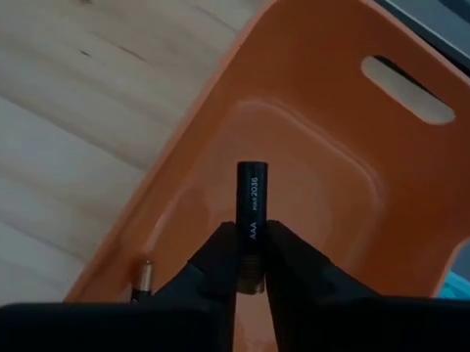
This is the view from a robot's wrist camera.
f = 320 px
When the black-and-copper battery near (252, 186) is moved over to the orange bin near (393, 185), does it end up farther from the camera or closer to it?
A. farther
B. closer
A
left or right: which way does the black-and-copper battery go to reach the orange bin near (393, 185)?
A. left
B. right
B
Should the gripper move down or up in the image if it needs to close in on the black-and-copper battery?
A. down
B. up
B
